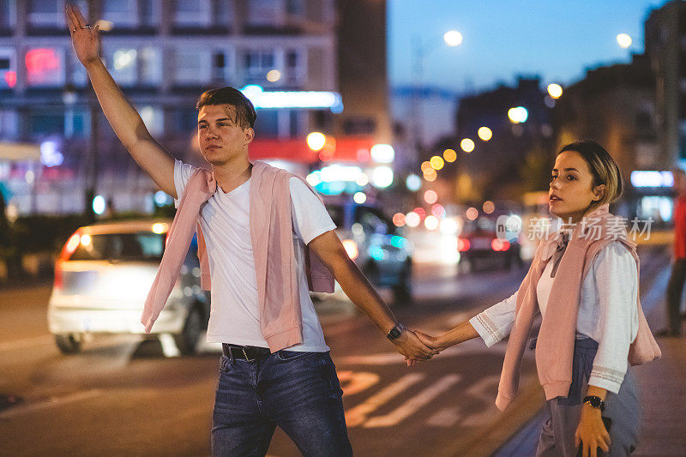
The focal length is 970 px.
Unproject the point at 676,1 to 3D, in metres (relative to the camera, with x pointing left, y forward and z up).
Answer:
(-9.57, 27.86, 6.53)

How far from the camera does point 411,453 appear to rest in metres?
6.74

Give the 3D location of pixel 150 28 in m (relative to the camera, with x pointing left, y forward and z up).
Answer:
(11.62, 58.53, 12.06)

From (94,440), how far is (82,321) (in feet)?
14.3

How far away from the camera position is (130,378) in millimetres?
10000

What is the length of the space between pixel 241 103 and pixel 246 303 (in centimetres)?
80

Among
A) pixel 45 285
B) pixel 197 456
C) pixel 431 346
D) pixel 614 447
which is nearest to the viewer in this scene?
pixel 614 447

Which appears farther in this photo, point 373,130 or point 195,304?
point 373,130

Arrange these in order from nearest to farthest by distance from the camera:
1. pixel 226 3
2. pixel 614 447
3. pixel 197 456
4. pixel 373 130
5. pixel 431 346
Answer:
1. pixel 614 447
2. pixel 431 346
3. pixel 197 456
4. pixel 226 3
5. pixel 373 130

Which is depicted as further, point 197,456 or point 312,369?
point 197,456

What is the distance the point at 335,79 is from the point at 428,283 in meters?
35.0

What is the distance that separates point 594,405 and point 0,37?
60943mm

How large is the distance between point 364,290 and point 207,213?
0.68m

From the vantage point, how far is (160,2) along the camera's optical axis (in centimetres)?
5853

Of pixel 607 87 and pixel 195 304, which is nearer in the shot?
pixel 195 304

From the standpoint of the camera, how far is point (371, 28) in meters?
79.1

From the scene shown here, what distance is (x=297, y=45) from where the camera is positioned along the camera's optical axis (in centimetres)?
5753

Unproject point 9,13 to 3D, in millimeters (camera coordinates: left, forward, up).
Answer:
(20401, 59375, 13181)

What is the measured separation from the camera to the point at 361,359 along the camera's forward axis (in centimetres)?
1135

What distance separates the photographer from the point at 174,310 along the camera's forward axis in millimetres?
11195

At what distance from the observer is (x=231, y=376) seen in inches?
143

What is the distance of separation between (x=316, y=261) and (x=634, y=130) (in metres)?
75.2

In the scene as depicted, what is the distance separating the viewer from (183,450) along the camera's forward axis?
268 inches
